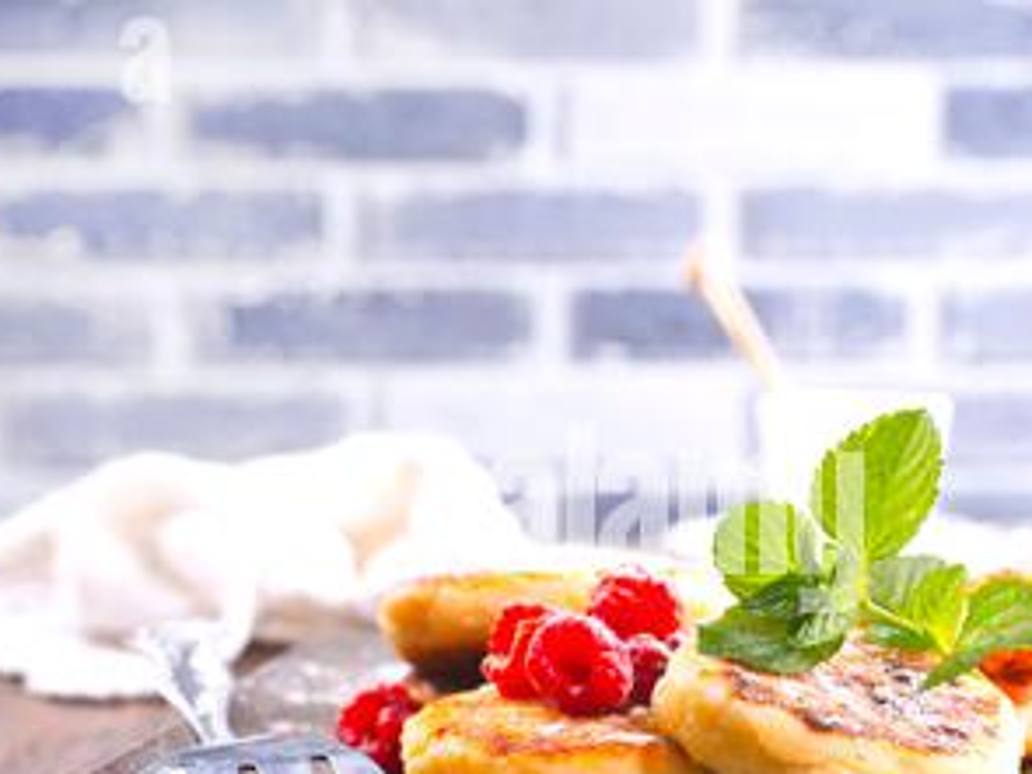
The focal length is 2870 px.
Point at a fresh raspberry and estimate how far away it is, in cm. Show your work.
Position in the image: (578, 667)
Endpoints: (536, 635), (627, 698)
Size in the image = sqrt((627 - 536)**2 + (698 - 635)**2) = 111 px
True size ~ 2.3 cm
Distance = focal length * true size / size in the image = 2870 * 2.3 / 111 = 59.5 cm
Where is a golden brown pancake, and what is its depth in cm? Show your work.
Position in the image: (851, 740)
Endpoints: (655, 702), (1019, 772)
Size in the image = sqrt((1019 - 655)**2 + (772 - 702)**2) = 371 px
True size ~ 7.3 cm
Distance = focal length * true size / size in the image = 2870 * 7.3 / 371 = 56.5 cm
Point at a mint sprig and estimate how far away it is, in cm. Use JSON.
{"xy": [865, 569], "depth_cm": 61.5}
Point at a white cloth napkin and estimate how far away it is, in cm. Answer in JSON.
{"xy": [204, 555], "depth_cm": 89.8}
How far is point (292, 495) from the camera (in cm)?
93.1
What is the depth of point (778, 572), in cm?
60.0
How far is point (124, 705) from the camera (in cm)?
79.7
